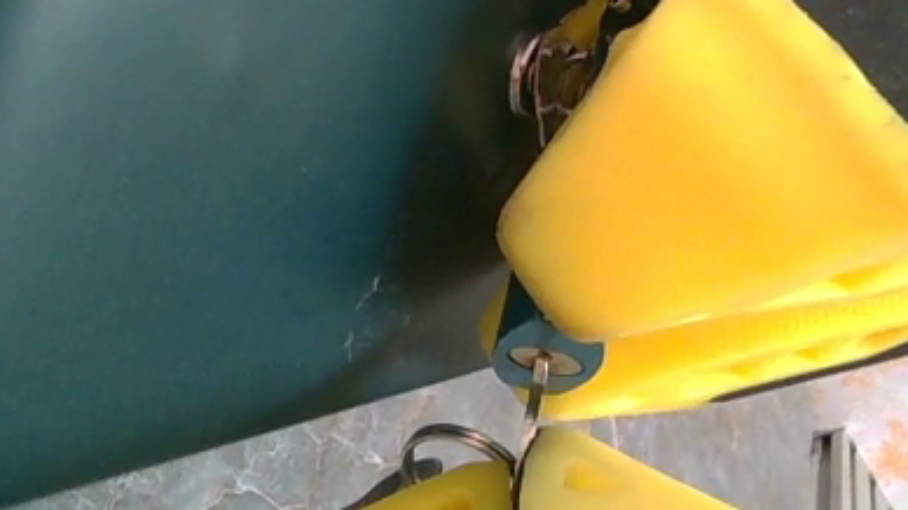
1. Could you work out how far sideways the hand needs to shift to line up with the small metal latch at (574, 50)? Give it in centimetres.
Right 0.6 centimeters
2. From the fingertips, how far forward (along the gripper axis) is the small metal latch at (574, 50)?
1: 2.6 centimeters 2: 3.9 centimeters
1
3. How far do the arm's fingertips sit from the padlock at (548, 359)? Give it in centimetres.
1.3 centimeters
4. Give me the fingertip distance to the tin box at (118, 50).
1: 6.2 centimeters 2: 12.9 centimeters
1
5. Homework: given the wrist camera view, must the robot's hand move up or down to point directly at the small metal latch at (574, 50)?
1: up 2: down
1
